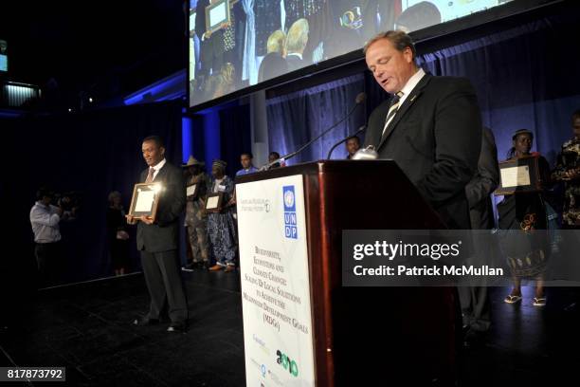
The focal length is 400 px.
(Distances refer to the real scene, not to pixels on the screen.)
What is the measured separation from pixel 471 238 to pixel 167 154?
25.5 feet

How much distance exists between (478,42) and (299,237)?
16.0 feet

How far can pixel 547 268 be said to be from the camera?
373cm

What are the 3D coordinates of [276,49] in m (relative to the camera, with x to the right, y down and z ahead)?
(-0.18, -1.86, 5.20)

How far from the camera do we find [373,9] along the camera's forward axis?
4.06m

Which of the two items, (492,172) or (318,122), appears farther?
(318,122)

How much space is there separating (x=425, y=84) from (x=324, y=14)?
359 cm

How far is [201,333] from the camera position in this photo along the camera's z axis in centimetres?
315

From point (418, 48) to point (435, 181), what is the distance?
4.13 metres

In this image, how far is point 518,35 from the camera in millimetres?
4523

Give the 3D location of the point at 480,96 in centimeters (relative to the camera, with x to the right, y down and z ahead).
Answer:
(230, -117, 482)

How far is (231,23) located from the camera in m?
5.74

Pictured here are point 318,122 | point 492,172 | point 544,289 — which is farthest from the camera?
point 318,122

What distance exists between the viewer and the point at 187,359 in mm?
2590

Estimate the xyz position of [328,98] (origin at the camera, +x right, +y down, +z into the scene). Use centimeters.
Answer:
(64, -158, 664)

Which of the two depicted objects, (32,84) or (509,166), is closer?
(509,166)

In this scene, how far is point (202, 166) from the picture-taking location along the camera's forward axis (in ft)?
23.0

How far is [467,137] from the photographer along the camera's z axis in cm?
121

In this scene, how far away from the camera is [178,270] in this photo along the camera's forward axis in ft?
11.0

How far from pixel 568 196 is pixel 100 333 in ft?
13.2

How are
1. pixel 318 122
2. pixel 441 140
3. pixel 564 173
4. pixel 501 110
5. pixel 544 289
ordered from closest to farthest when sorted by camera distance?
pixel 441 140 → pixel 564 173 → pixel 544 289 → pixel 501 110 → pixel 318 122

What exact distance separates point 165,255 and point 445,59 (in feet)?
13.8

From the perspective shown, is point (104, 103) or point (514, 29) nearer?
point (514, 29)
